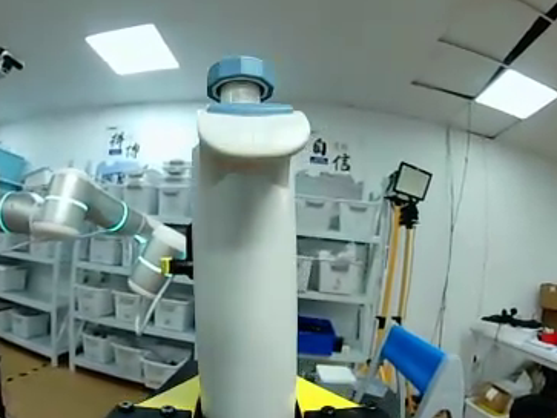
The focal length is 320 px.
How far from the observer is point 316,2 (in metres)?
1.647

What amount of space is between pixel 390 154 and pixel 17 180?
13.262ft

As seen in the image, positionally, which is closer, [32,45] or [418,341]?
[418,341]

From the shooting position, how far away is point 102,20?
173.7cm

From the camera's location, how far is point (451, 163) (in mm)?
2824

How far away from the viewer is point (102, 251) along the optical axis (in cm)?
230.0

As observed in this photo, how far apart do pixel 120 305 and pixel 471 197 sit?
3.275 metres

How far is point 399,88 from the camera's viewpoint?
2461 mm

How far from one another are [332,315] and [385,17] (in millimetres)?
2277

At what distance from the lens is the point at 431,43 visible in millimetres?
1808

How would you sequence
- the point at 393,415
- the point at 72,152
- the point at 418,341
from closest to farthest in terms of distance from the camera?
the point at 418,341 < the point at 393,415 < the point at 72,152

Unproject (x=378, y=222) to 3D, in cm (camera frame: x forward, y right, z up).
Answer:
(222.9, 70.8, -7.7)

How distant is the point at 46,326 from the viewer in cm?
247.0

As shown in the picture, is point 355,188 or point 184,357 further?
point 355,188

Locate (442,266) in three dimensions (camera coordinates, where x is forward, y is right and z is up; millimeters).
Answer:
(2644, 1501, -466)

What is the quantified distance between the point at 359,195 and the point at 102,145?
2.582 metres

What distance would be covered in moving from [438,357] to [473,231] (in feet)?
9.334

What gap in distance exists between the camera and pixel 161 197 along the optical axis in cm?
231.5

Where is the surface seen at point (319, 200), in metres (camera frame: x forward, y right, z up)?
(2.247, 0.287, 0.062)

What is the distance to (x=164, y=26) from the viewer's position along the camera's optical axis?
6.255ft

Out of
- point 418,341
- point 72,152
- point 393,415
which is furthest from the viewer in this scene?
point 72,152

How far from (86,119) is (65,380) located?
2.672 meters

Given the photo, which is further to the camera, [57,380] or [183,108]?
[183,108]
